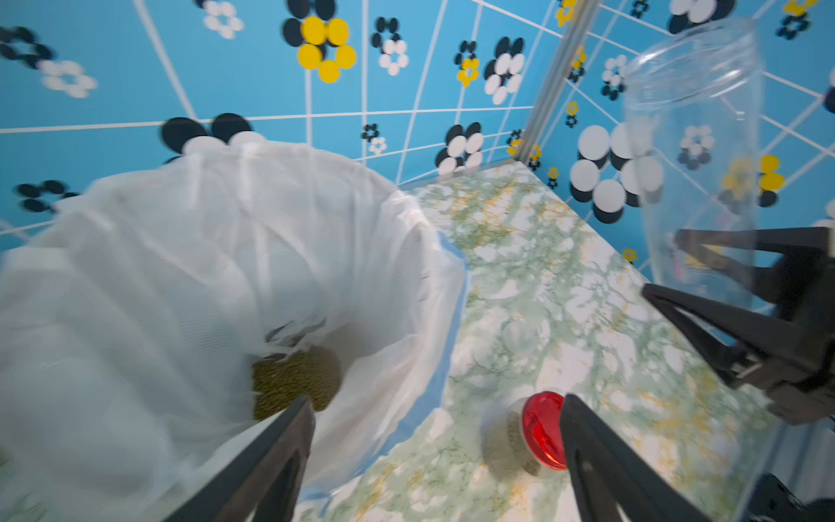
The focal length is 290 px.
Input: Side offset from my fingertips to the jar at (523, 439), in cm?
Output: 9.3 cm to the right
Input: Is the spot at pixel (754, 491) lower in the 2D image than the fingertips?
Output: yes
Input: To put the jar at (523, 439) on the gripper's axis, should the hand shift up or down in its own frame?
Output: down
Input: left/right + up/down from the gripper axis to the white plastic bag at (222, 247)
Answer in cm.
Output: 20.2 cm to the left / 4.0 cm down
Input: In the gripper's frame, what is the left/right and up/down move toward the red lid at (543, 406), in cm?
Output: 11.7 cm to the right / 18.9 cm down
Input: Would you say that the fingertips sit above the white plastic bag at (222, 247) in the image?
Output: no
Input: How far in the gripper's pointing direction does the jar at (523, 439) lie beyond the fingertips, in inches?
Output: 4.6 in
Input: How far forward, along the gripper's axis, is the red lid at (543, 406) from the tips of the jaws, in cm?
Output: 13.7 cm
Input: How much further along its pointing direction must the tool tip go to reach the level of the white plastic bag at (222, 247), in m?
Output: 0.187 m
